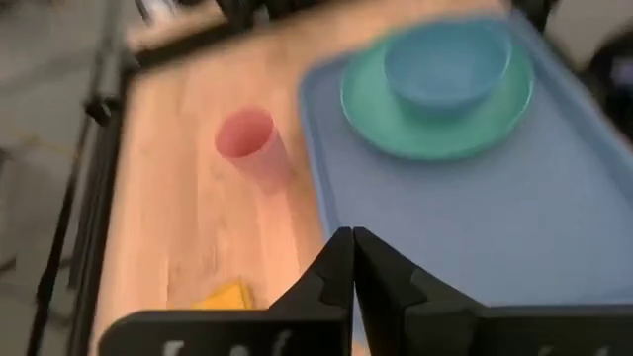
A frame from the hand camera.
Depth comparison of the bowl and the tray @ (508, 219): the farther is the bowl.
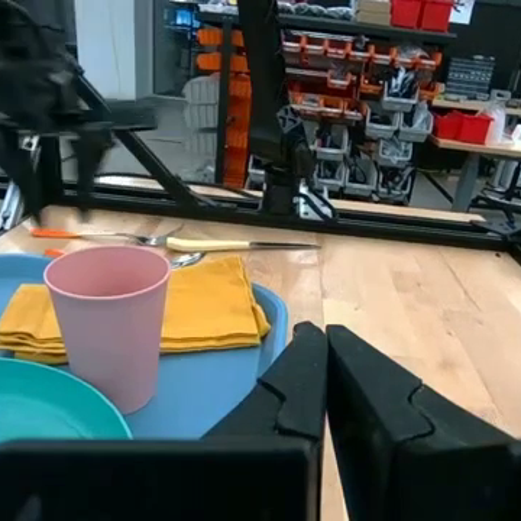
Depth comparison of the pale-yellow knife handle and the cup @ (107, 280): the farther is the pale-yellow knife handle.
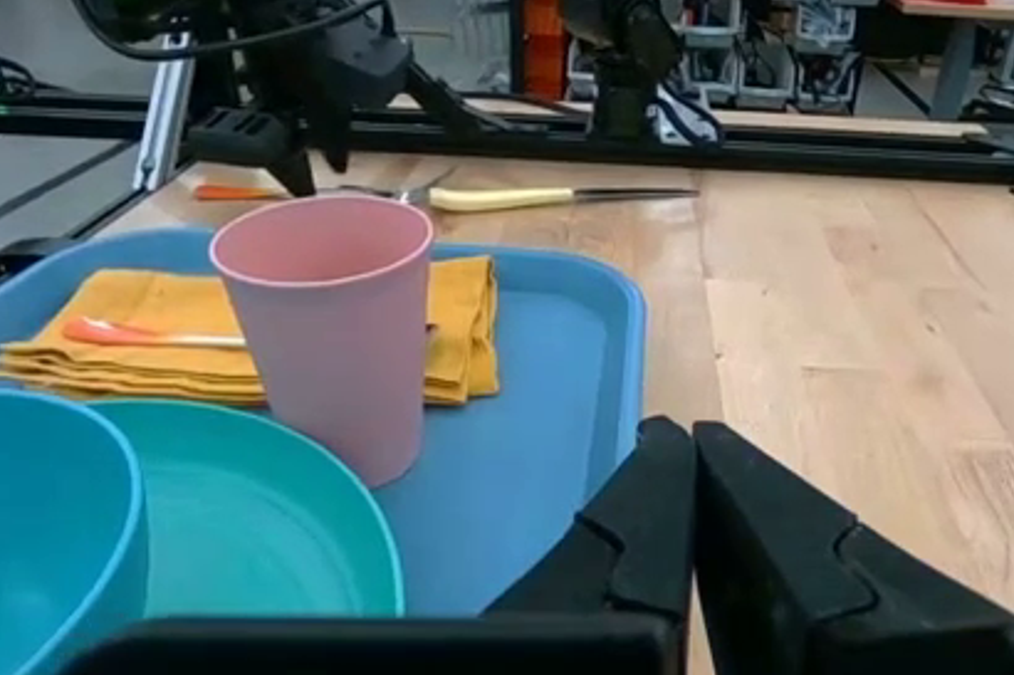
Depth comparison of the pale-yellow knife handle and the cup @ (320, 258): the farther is the pale-yellow knife handle.
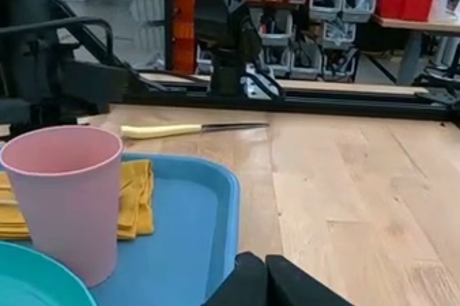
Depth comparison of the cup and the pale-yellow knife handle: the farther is the pale-yellow knife handle.
